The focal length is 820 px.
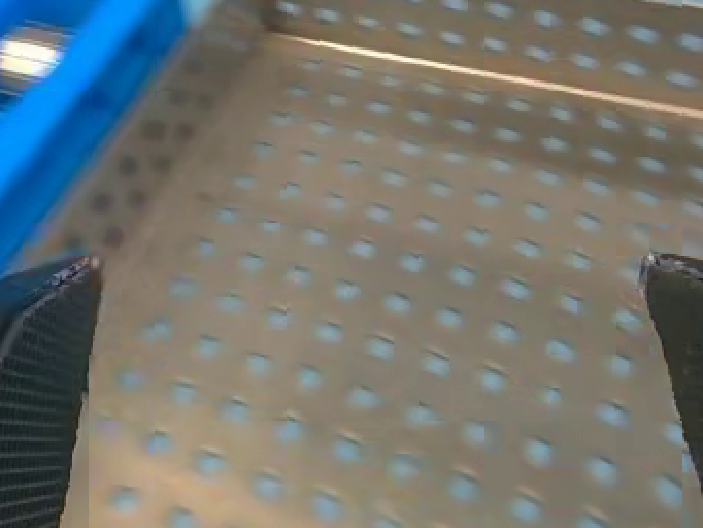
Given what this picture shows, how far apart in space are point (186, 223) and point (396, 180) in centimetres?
7.0

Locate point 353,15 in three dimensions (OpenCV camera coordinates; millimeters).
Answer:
(1, -92, 295)

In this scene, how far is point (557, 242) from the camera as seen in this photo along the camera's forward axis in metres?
0.253

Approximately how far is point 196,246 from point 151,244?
0.014 m

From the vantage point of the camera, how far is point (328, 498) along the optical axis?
20.7cm

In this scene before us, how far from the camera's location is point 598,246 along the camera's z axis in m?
0.252

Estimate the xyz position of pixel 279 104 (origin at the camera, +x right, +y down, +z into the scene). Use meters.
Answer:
(-0.026, -0.057, 0.286)

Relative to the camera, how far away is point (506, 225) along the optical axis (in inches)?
10.09

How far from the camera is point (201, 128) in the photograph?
273 mm

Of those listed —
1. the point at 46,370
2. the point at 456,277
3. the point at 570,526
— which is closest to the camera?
the point at 46,370

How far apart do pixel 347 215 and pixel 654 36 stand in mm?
116

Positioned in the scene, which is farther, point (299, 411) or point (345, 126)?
point (345, 126)

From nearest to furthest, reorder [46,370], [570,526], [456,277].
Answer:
[46,370], [570,526], [456,277]

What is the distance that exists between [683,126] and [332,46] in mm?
126

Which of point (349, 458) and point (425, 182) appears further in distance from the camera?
point (425, 182)

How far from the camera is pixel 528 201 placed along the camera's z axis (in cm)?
26.2

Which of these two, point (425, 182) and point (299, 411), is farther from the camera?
point (425, 182)

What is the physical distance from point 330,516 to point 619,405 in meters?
0.080

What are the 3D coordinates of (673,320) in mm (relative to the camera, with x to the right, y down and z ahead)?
(39, 7, 104)

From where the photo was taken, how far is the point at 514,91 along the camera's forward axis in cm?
29.3

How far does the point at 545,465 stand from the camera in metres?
0.212

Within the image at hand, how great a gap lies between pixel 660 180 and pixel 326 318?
118 millimetres

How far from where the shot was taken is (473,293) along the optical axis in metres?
0.241
